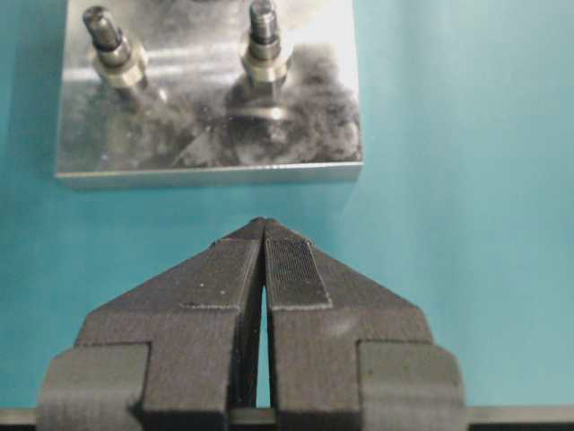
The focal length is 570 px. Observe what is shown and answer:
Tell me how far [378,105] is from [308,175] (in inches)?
2.31

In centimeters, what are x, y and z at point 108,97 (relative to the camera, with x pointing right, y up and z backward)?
(-8.4, 5.7, -28.6)

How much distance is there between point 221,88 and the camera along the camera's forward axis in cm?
28.5

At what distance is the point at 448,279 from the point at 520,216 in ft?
0.162

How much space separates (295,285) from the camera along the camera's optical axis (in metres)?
0.098

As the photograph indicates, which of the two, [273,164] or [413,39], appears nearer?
[273,164]

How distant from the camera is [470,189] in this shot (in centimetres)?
28.9

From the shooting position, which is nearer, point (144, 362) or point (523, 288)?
point (144, 362)

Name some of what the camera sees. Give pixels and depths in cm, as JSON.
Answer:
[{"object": "shaft", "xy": [108, 40], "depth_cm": 24.4}]

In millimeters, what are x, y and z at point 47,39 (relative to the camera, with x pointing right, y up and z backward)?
(-131, 98, -324)

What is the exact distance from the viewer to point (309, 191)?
11.47 inches

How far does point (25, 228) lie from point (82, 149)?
0.053 metres

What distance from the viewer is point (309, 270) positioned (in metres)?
0.109

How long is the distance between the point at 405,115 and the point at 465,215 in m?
0.062

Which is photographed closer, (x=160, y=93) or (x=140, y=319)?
(x=140, y=319)

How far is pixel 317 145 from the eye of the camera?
0.275 metres

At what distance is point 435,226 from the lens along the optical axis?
0.284 metres

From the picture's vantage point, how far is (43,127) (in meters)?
0.308
